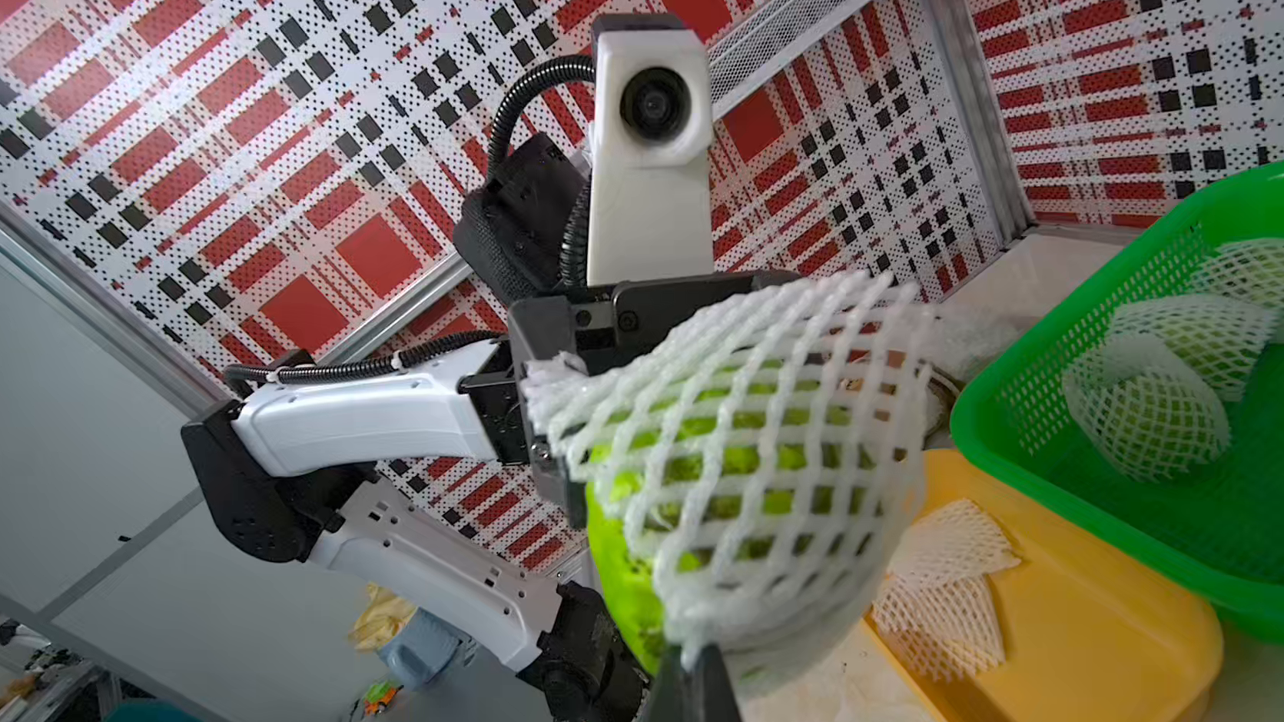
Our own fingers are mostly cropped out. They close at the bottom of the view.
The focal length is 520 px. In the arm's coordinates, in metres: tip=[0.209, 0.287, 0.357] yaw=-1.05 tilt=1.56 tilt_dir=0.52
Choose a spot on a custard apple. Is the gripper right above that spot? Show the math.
Custard apple: at (626, 574)
Where the gripper would land: below the picture
Error right in the picture ≈ 0.000 m
Error up in the picture ≈ 0.008 m
Picture right, in the arm's axes = (cos(yaw), sin(yaw)) = (cos(-1.05), sin(-1.05)) = (0.498, -0.867)
Picture up, in the arm's axes = (-sin(yaw), cos(yaw)) = (0.867, 0.498)
Move = error right × picture right + error up × picture up = 0.000 × (0.498, -0.867) + 0.008 × (0.867, 0.498) = (0.007, 0.004) m
Target = tip + move = (0.209, 0.287) + (0.007, 0.004) = (0.216, 0.291) m
Distance to move = √(0.007² + 0.004²) = 0.008 m
Lined up (within 0.02 m)? 0.008 < 0.02, so yes
